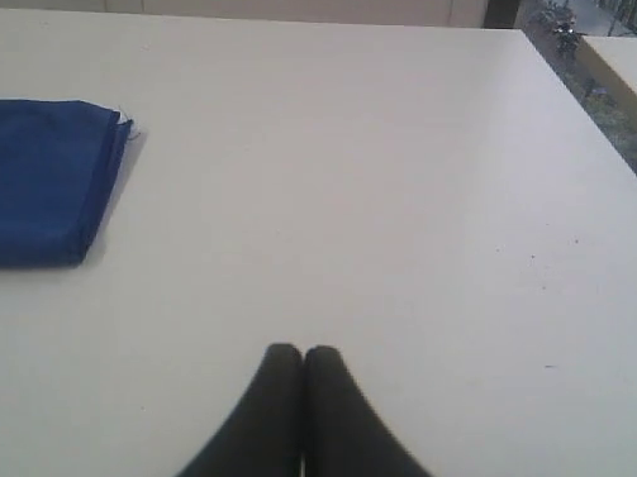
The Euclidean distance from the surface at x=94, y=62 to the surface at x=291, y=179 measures 10.1in.
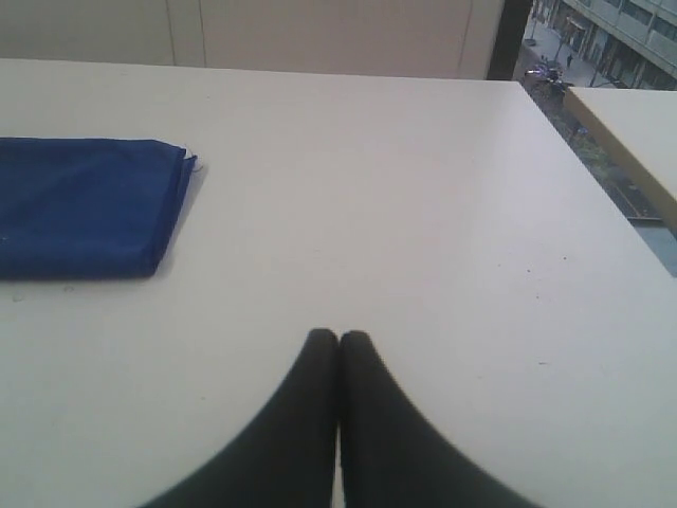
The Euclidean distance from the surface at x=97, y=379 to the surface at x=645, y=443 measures 12.0in.
